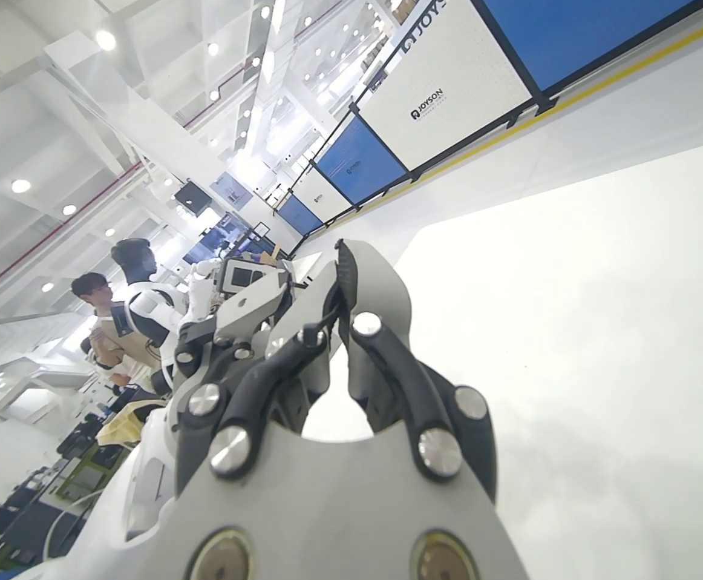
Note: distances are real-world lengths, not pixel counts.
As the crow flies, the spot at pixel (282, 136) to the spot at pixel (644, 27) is 6.854 metres.
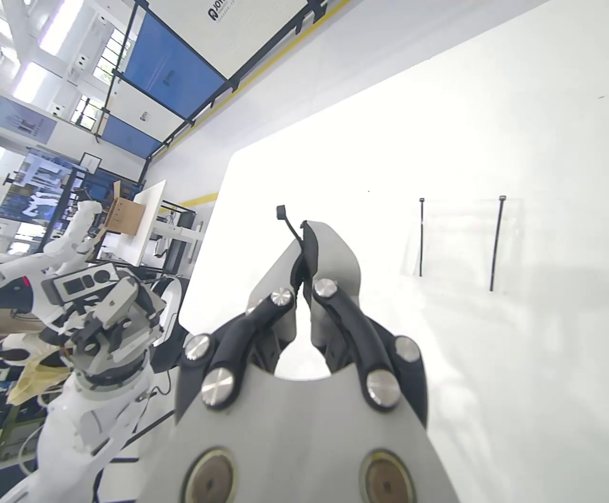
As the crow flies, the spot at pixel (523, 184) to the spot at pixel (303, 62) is 2.185 metres.
